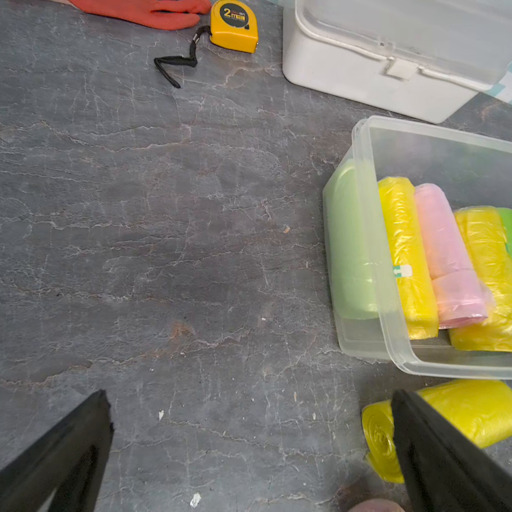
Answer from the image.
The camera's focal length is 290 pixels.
Would swinging the camera left bring the pink roll located at (x=461, y=294) closer to the middle of the image? No
Would tapping the pink roll located at (x=461, y=294) from the left move it closer to the middle of the image? No
